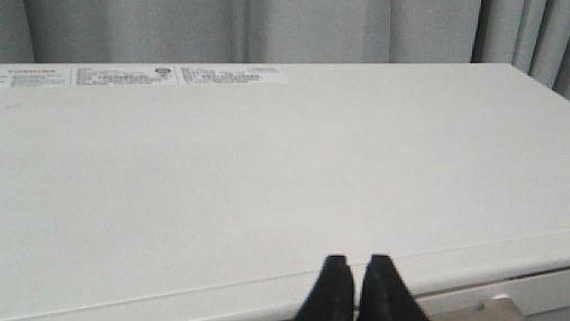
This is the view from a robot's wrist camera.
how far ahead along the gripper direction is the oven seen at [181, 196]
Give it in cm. Around 9 cm forward.
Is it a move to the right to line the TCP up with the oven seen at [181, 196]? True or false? False
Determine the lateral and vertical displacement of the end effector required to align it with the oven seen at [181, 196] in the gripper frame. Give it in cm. Move the gripper 7 cm left and 2 cm down.
